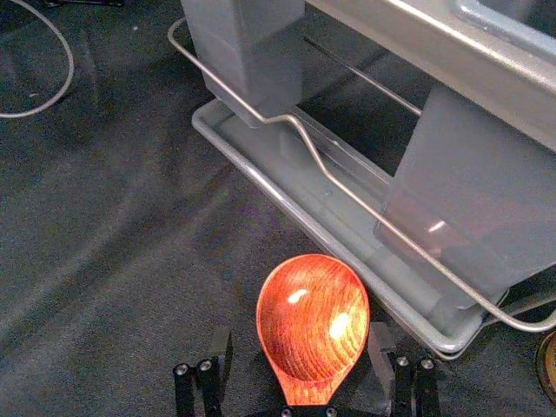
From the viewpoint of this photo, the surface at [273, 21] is 0.165 meters away.
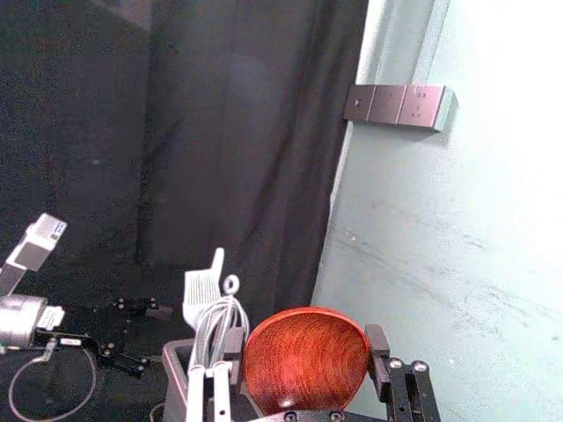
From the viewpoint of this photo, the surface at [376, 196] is 0.856 meters away.
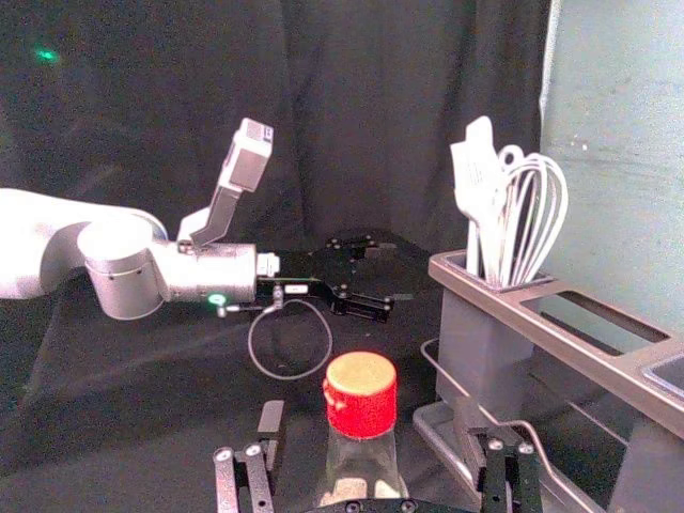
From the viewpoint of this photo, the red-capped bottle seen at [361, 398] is 0.162 meters away.
